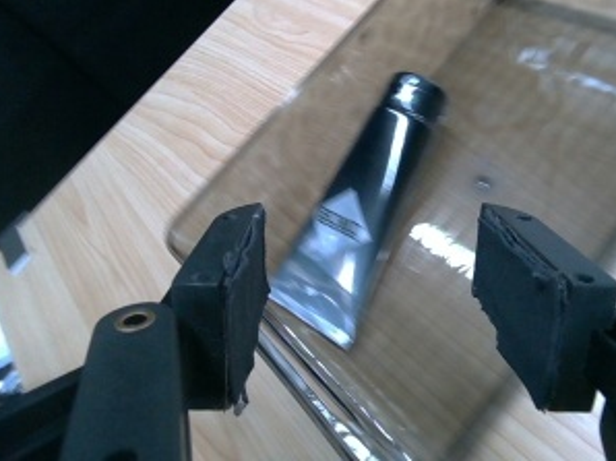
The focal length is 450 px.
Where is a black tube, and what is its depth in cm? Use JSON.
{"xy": [364, 207], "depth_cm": 23.6}
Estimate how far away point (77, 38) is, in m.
1.046
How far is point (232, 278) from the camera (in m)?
0.073
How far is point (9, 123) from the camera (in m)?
1.021
